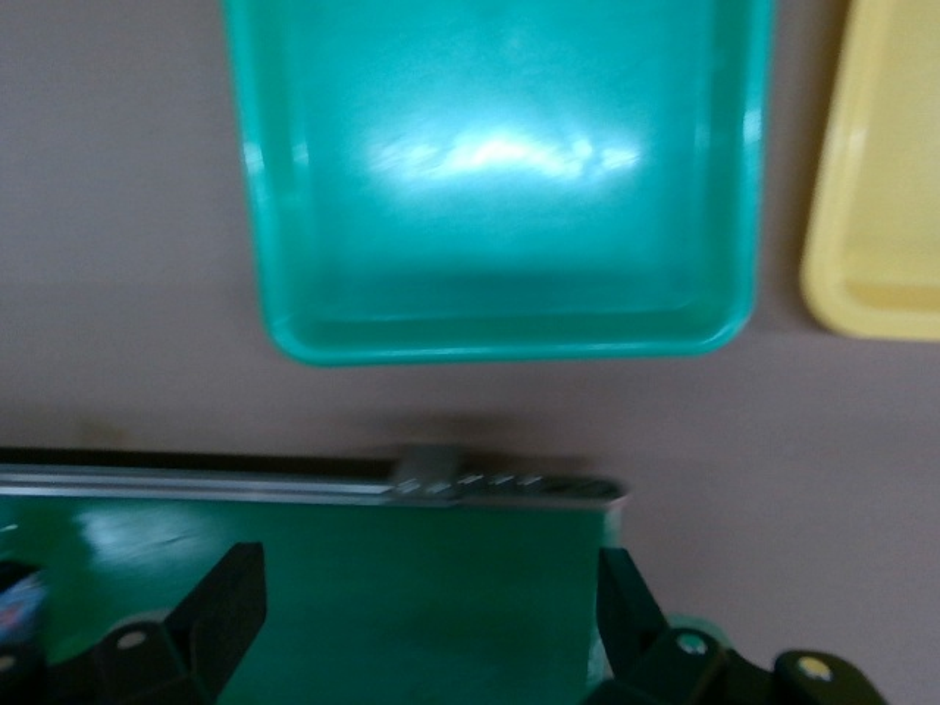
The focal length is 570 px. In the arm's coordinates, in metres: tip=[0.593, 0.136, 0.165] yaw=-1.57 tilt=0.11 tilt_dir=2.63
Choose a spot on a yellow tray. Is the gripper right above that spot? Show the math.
Yellow tray: at (873, 250)
Spot straight below the gripper: (467, 397)
Gap right in the picture ≈ 0.216 m
Gap up in the picture ≈ 0.083 m
Picture right, in the arm's axes = (cos(yaw), sin(yaw)) = (cos(-1.57), sin(-1.57)) = (0.001, -1.000)
Picture up, in the arm's axes = (-sin(yaw), cos(yaw)) = (1.000, 0.001)
Move = gap right × picture right + gap up × picture up = 0.216 × (0.001, -1.000) + 0.083 × (1.000, 0.001) = (0.083, -0.216) m
Target = tip + move = (0.593, 0.136) + (0.083, -0.216) = (0.676, -0.080) m
Distance to move = √(0.083² + (-0.216)²) = 0.231 m
Lined up (within 0.02 m)? 0.231 ≥ 0.02, so no
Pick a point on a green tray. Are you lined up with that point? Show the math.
Green tray: at (491, 179)
Spot straight below the gripper: (467, 397)
Gap right in the picture ≈ 0.014 m
Gap up in the picture ≈ 0.121 m
Picture right, in the arm's axes = (cos(yaw), sin(yaw)) = (cos(-1.57), sin(-1.57)) = (0.001, -1.000)
Picture up, in the arm's axes = (-sin(yaw), cos(yaw)) = (1.000, 0.001)
Move = gap right × picture right + gap up × picture up = 0.014 × (0.001, -1.000) + 0.121 × (1.000, 0.001) = (0.121, -0.014) m
Target = tip + move = (0.593, 0.136) + (0.121, -0.014) = (0.714, 0.122) m
Distance to move = √(0.121² + (-0.014)²) = 0.122 m
Lined up (within 0.02 m)? 0.122 ≥ 0.02, so no
